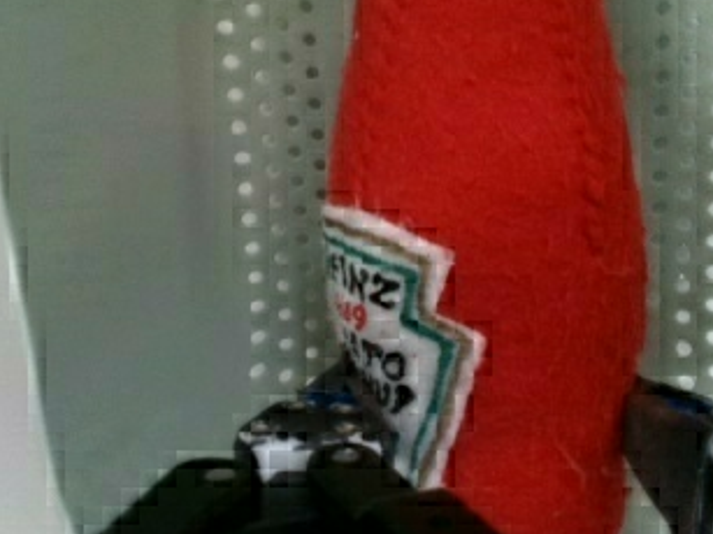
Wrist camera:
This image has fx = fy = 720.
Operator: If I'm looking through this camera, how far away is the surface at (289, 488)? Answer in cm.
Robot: The camera is 11.0 centimeters from the surface at (289, 488).
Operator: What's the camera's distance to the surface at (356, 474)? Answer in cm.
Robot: Close to 10.5 centimeters.
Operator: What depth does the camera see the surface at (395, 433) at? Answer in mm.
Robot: I'd say 141 millimeters.
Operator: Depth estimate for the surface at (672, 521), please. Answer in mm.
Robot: I'd estimate 133 millimeters.
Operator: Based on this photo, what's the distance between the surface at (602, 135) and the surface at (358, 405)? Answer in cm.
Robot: Best guess: 6.8 centimeters.
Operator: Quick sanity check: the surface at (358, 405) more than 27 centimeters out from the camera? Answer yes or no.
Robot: No.
